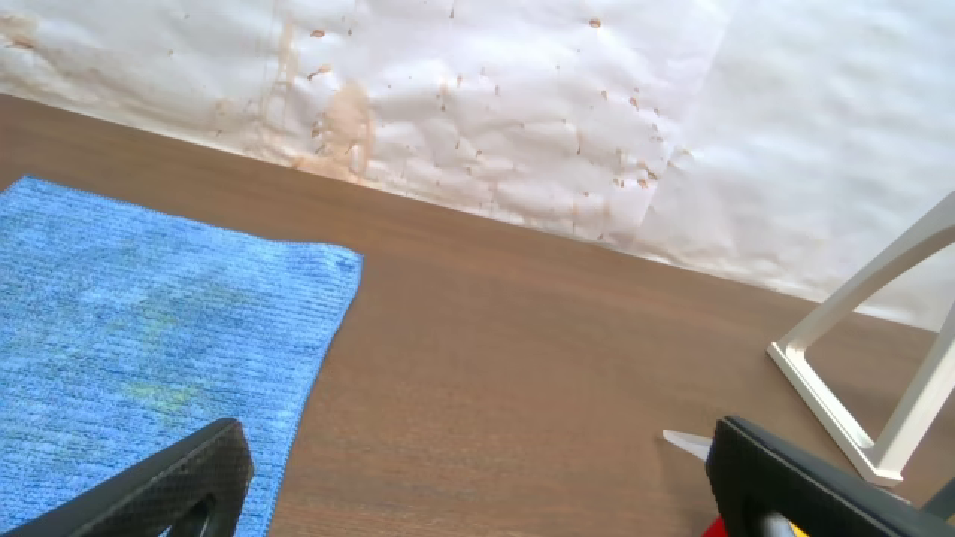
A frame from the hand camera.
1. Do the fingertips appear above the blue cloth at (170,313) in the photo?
no
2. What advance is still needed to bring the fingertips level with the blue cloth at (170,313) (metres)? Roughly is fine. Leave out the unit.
0.20
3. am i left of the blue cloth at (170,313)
no
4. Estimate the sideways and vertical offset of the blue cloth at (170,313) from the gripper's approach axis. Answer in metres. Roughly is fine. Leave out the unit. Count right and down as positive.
[-0.22, 0.10]
